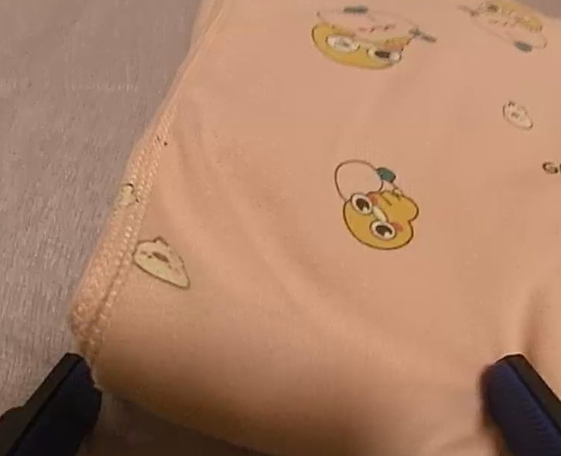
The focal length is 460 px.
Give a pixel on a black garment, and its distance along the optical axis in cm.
There isn't a black garment in this view.
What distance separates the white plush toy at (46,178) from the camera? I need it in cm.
This image doesn't seem to have a white plush toy in it.
